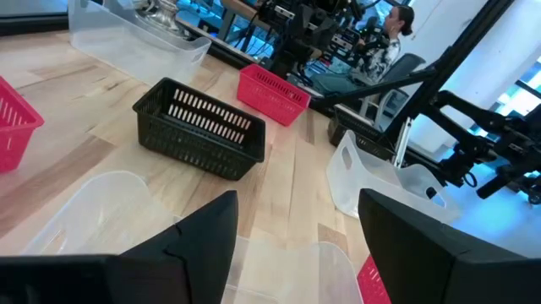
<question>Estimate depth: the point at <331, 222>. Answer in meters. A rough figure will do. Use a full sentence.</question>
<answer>Relative to the camera, the point at <331, 222> sits at a depth of 0.39 m.</answer>
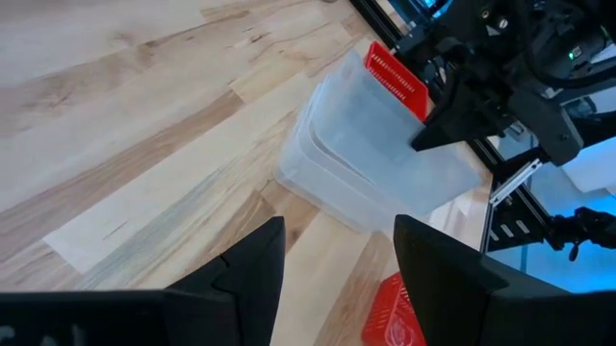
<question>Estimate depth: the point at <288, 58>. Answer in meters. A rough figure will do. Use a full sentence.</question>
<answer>Relative to the camera, the point at <288, 58> sits at a depth of 0.52 m.</answer>
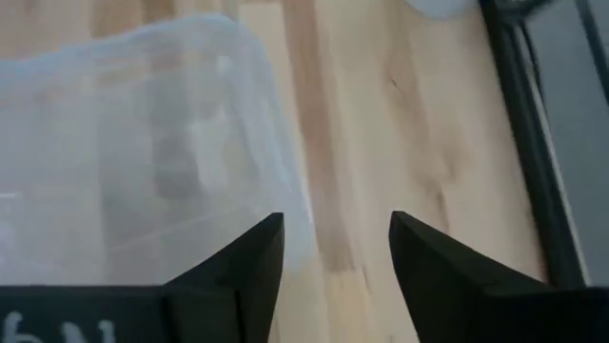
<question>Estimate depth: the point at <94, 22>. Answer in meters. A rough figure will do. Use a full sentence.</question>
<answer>Relative to the camera, the point at <94, 22> sits at a depth of 0.28 m.</answer>
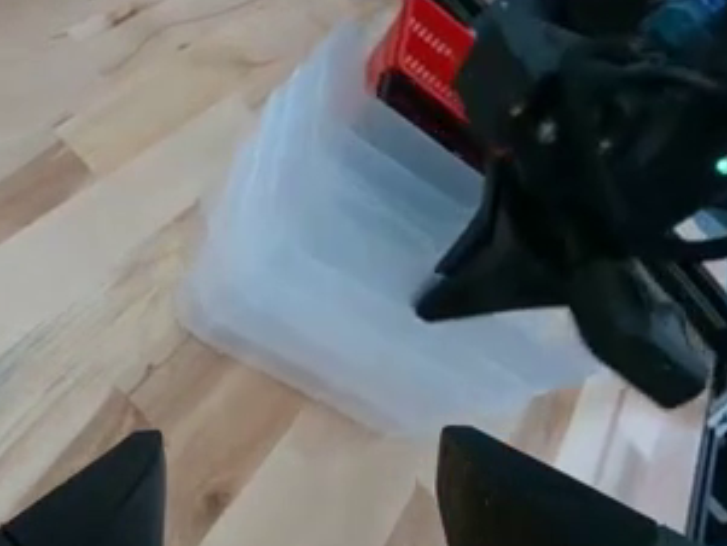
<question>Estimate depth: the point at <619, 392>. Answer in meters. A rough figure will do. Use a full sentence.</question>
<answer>Relative to the camera, the point at <619, 392> sits at a depth of 0.71 m.</answer>
